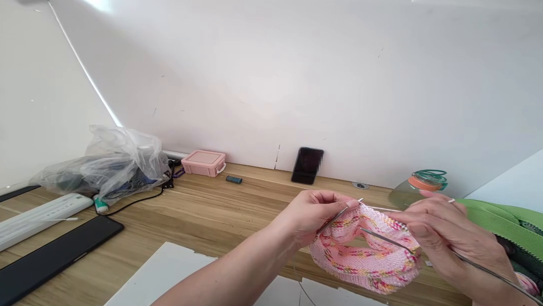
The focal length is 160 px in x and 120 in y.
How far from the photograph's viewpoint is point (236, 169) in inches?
23.15

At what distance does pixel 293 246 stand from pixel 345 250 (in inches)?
5.55

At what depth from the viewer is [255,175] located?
0.57 m

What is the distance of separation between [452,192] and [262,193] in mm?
679

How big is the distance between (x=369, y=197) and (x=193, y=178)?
1.885 feet

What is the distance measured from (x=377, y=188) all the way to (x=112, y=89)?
1.08 metres

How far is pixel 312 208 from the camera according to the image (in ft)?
0.68

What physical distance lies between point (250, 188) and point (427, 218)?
41.0 centimetres

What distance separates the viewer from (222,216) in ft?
1.34

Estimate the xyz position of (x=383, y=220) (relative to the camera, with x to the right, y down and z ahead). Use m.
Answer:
(0.137, 0.109, 0.197)

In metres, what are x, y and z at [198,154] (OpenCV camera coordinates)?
(-0.249, 0.004, 0.544)

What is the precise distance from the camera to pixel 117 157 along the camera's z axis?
1.455ft

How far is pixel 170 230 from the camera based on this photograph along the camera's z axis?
36.6cm

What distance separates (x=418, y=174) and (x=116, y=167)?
812 mm

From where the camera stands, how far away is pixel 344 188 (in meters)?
0.54

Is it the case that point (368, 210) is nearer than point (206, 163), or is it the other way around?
point (368, 210)

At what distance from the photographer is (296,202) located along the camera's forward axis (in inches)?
8.88

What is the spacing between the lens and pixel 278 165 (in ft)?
1.99

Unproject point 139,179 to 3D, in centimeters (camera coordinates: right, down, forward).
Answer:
(-35.3, 9.5, 43.3)
